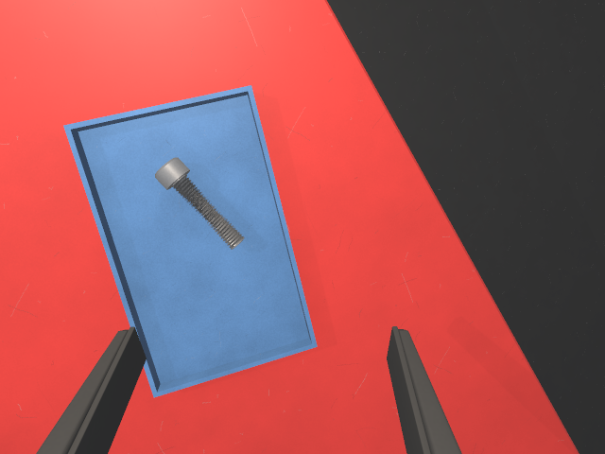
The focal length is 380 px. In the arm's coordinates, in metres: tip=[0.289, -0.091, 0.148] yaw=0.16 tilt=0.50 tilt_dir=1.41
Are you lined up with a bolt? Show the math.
Bolt: pixel (185, 187)
Where the gripper would land: (250, 252)
Offset right in the image ≈ -0.033 m
Offset up in the image ≈ 0.037 m
Image right, in the arm's axes = (cos(yaw), sin(yaw)) = (cos(0.16), sin(0.16)) = (0.987, 0.159)
Image up, in the arm's axes = (-sin(yaw), cos(yaw)) = (-0.159, 0.987)
Move = offset right · image right + offset up · image up = -0.033 · (0.987, 0.159) + 0.037 · (-0.159, 0.987) = (-0.038, 0.031) m
New position = tip + move = (0.289, -0.091) + (-0.038, 0.031) = (0.251, -0.060) m
Distance to move = √((-0.038)² + 0.031²) = 0.049 m
Lined up (within 0.02 m)? 0.049 ≥ 0.02, so no
